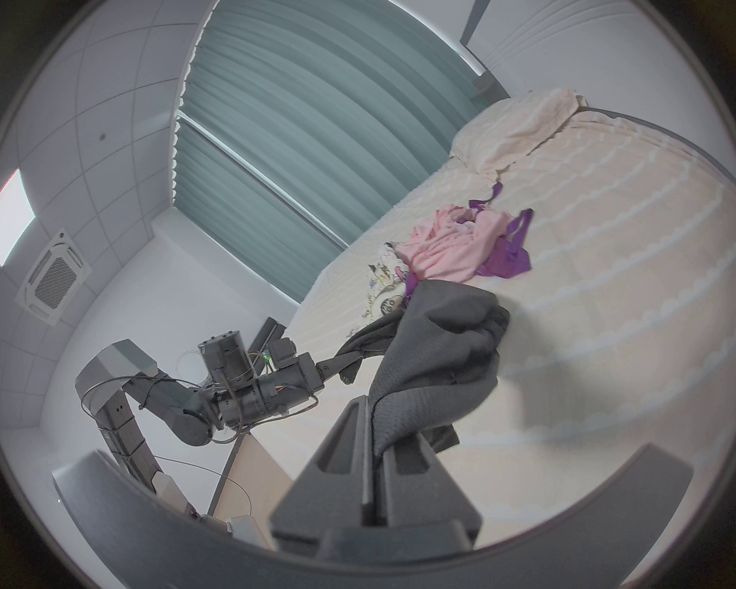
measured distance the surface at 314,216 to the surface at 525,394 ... 206 cm
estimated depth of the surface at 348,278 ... 102 cm
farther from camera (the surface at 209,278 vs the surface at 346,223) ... The surface at 209,278
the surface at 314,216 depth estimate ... 188 cm
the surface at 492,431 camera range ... 17 cm
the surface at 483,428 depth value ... 18 cm
